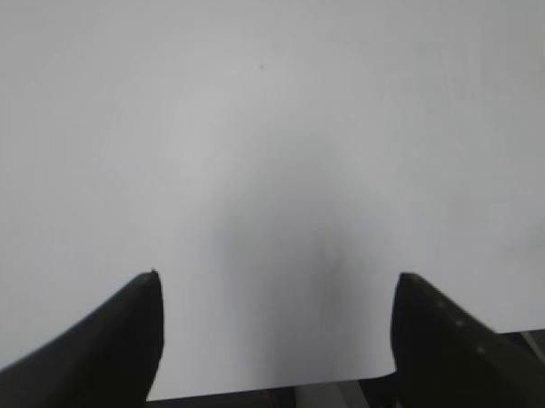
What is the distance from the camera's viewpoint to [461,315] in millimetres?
94

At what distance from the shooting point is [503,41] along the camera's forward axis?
293 mm

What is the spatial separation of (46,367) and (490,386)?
7.2cm

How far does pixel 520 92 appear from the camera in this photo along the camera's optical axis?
29.5cm

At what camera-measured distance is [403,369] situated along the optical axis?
0.113m

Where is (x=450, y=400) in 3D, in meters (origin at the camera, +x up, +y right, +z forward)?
(-0.038, 0.034, 0.088)

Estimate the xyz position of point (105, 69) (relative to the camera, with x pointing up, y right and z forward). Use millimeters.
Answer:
(91, -112, 298)

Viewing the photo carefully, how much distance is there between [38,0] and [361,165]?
242 mm

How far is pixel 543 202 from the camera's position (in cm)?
30.1

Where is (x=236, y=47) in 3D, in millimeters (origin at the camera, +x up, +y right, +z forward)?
(105, -24, 295)

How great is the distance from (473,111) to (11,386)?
299 mm

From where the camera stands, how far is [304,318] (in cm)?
31.0

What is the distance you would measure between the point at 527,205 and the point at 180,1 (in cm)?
26.8

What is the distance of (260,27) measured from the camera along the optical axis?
0.964ft

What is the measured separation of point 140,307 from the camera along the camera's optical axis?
0.335 feet

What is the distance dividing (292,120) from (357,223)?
83 millimetres

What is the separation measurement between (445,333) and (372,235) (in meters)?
0.218

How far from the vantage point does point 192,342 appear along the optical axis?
312 millimetres
